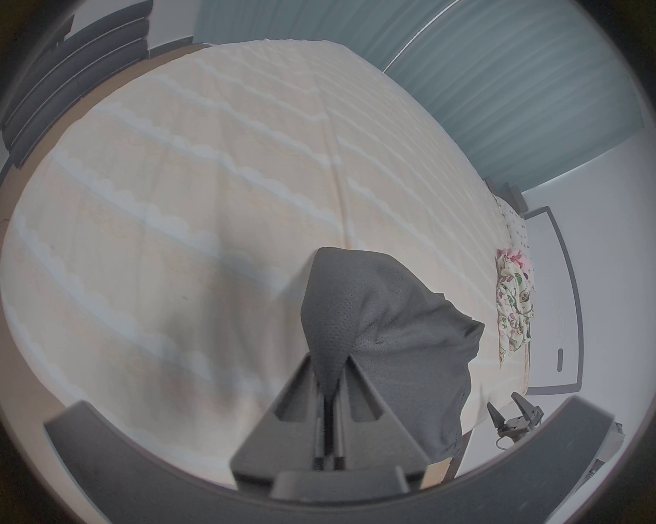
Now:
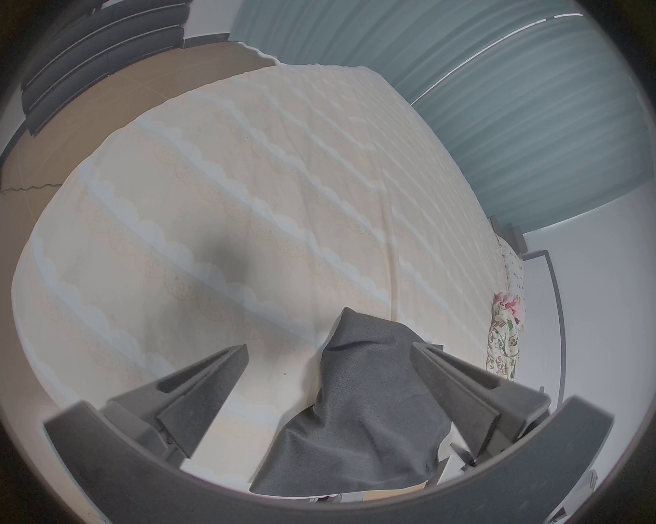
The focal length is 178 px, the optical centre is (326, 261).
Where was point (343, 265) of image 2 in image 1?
[267, 182]
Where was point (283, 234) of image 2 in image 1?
[197, 158]
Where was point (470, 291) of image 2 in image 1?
[465, 238]
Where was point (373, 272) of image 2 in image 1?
[311, 191]
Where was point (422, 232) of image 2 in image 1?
[387, 164]
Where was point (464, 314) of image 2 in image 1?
[460, 260]
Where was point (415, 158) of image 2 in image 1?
[379, 106]
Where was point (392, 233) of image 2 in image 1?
[340, 157]
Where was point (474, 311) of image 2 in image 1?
[473, 261]
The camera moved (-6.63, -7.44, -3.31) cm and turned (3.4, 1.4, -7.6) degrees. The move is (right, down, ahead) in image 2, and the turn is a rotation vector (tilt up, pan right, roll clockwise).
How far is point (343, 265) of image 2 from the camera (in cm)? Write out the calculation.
Match in image 1: (267, 182)
Lens distortion: too large to triangulate
Depth by eye: about 18.7 cm
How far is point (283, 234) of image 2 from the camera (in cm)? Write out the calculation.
Match in image 1: (197, 158)
Lens distortion: too large to triangulate
Depth by eye: about 15.9 cm
